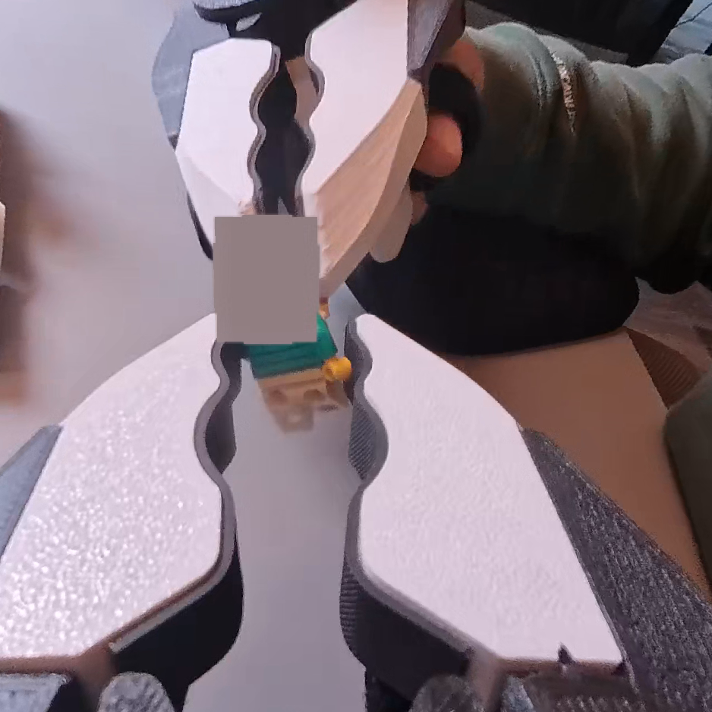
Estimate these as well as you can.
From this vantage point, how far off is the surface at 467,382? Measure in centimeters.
10.7 centimeters.
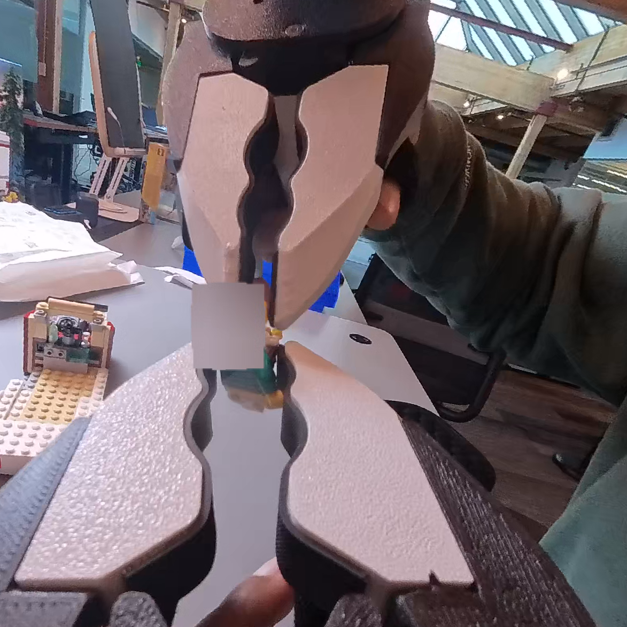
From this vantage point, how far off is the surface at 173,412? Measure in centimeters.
9.0 centimeters.
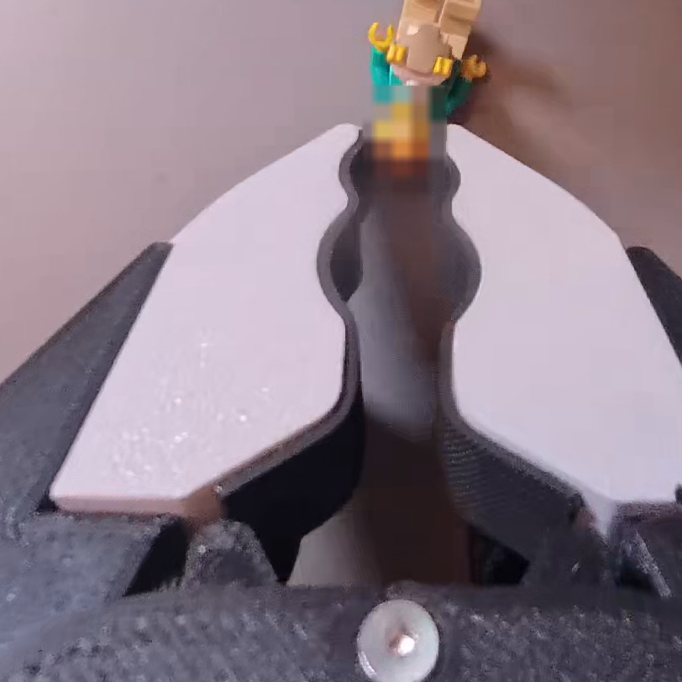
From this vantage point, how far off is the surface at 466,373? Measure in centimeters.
7.8 centimeters.
